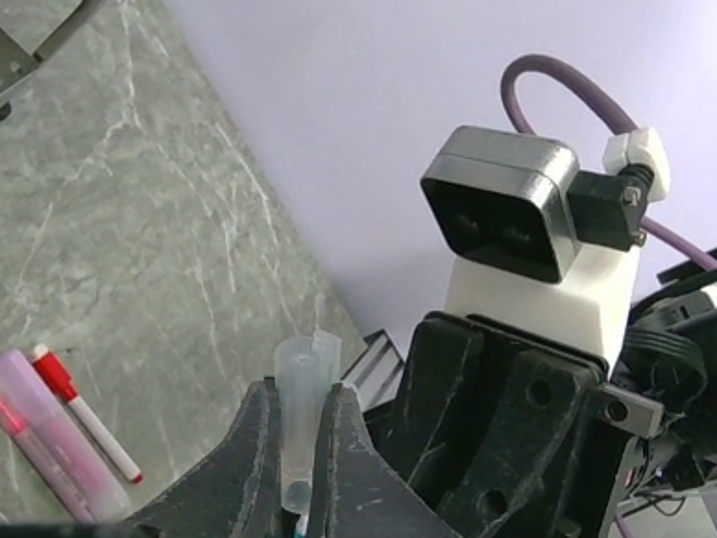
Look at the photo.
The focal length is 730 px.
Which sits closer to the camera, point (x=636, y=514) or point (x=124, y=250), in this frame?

point (x=124, y=250)

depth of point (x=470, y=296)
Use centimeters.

approximately 23.5cm

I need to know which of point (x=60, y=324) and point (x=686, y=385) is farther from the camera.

point (x=60, y=324)

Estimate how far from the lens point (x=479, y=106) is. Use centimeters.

approximately 80.8cm

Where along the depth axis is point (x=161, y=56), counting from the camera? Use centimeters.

approximately 78.0cm

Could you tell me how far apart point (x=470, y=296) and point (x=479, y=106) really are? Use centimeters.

approximately 61.0cm

